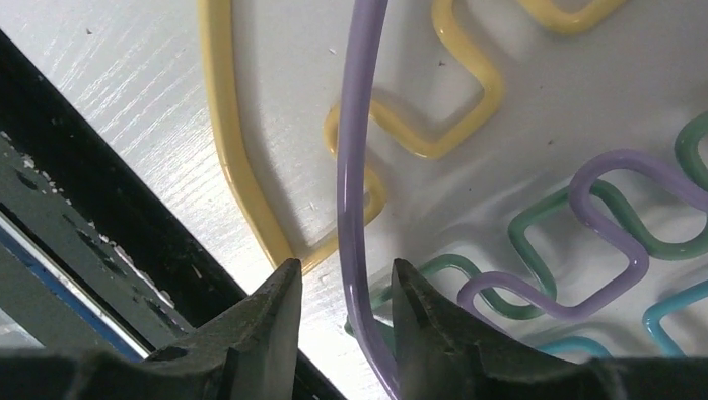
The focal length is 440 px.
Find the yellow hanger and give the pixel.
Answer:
[222, 126]

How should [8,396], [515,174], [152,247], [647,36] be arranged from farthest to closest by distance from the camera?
1. [152,247]
2. [515,174]
3. [647,36]
4. [8,396]

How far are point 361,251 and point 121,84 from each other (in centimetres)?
10.4

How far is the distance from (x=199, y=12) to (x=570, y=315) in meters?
0.151

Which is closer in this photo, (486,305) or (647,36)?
(647,36)

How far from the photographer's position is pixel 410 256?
0.154 m

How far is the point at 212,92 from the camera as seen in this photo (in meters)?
0.139

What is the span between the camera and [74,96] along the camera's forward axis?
163 millimetres

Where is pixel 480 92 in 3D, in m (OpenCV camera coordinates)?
(0.035, -0.029, 0.121)

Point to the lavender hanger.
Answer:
(356, 126)

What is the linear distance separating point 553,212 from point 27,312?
0.911 feet

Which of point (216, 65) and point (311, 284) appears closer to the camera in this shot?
point (216, 65)

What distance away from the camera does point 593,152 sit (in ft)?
0.391

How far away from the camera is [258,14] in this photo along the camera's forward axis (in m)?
0.128

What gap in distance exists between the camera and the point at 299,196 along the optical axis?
0.156 m

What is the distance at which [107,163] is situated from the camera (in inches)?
7.20

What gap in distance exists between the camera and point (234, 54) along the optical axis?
0.136m

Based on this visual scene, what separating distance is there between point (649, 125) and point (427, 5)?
65 mm

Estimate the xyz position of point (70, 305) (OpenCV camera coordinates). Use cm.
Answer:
(-15.2, 5.7, 23.0)
